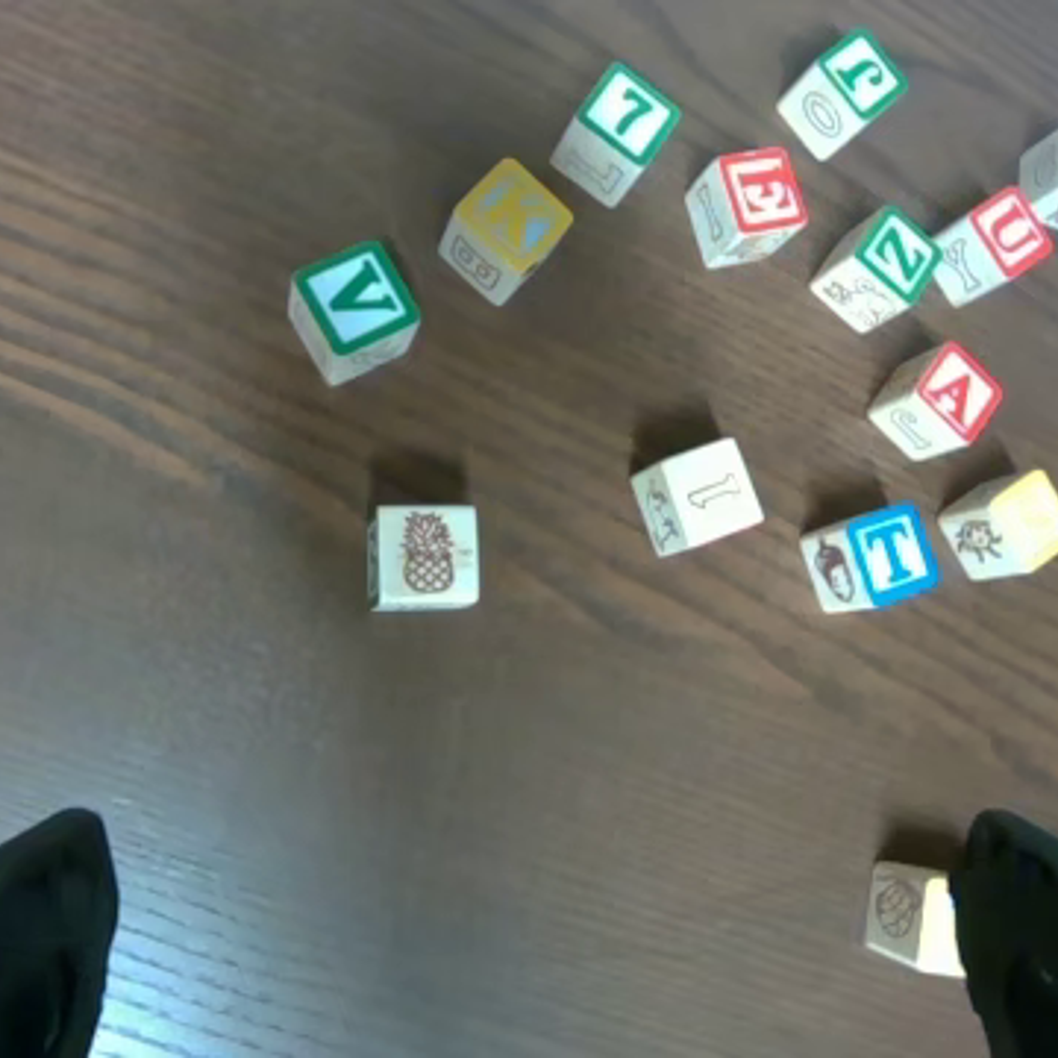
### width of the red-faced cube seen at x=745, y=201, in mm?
38 millimetres

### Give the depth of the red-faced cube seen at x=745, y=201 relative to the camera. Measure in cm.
33.7 centimetres

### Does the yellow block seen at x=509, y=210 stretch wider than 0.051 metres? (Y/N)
N

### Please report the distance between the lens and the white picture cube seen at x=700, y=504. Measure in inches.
12.4 inches

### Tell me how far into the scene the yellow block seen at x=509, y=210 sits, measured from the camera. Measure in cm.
31.1 centimetres

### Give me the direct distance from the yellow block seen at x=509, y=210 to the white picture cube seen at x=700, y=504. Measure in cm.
11.4 centimetres

